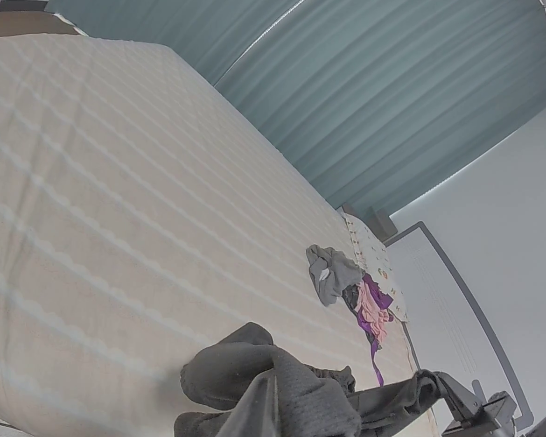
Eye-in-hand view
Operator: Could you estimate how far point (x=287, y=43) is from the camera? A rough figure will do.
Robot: Roughly 138 cm.
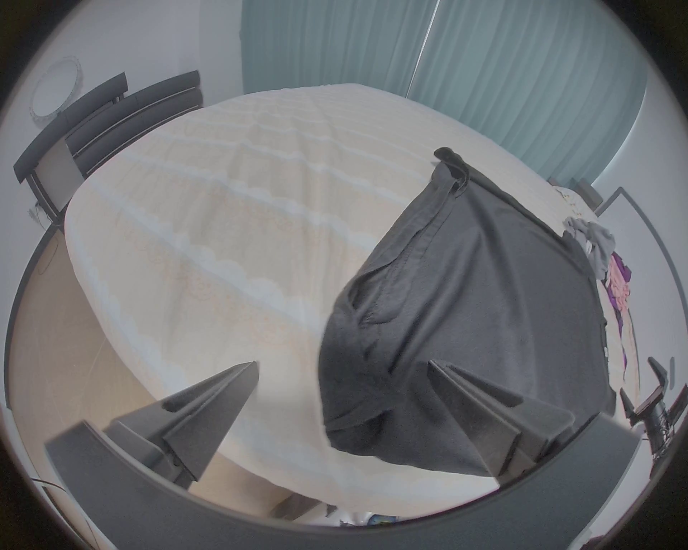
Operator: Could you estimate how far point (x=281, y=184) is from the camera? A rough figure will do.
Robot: Roughly 16 cm.
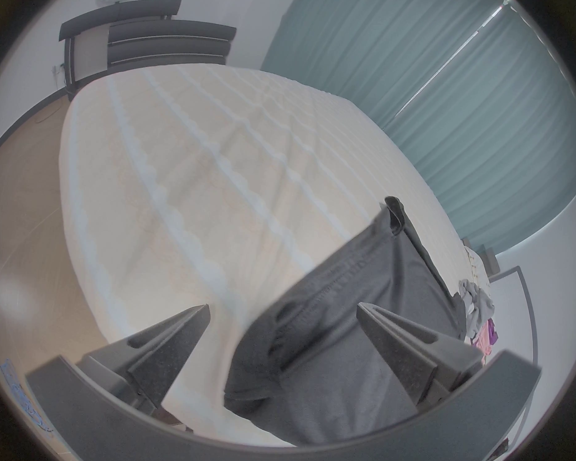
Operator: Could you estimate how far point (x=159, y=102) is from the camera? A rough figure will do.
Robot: Roughly 16 cm.
